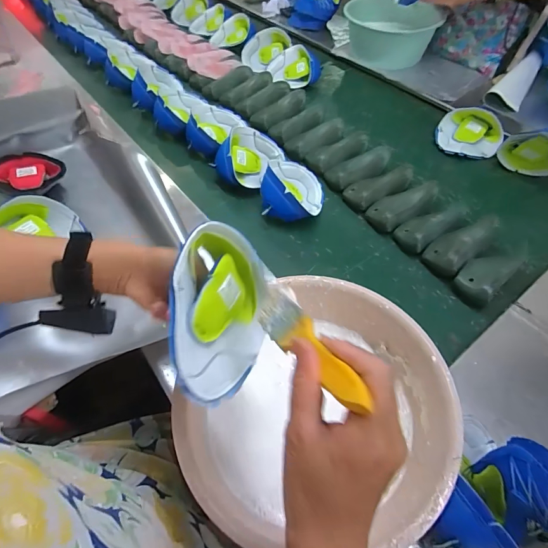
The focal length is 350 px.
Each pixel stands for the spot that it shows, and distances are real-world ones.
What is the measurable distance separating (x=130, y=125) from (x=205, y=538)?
3.388 ft

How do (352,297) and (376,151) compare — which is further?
(376,151)

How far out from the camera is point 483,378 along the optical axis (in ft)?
1.78

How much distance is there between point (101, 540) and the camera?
0.716 ft

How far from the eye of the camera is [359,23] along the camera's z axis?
3.928ft

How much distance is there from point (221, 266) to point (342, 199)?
561 millimetres

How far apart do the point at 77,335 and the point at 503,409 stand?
64.7 centimetres

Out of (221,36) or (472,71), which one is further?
(221,36)

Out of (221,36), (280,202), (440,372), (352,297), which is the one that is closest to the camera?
(440,372)

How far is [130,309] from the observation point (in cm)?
57.0

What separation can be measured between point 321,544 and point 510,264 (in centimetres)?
61.4

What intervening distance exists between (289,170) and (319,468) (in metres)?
0.70

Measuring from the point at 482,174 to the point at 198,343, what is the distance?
87.3cm

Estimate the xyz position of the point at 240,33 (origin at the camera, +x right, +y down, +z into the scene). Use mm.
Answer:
(-124, -877, 1295)

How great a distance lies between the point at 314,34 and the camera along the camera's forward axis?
1.39 metres

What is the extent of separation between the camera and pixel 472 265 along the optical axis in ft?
2.17

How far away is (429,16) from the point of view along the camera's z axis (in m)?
1.14

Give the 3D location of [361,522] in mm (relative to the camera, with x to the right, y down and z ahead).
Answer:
(50, 142, 203)

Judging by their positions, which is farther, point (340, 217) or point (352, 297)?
point (340, 217)

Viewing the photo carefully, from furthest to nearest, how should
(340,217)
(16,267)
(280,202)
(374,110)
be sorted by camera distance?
(374,110), (340,217), (280,202), (16,267)

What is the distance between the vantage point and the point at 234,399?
0.47 metres

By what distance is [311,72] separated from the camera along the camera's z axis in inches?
43.57

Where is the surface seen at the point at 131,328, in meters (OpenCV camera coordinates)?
(-0.224, 0.086, 0.559)
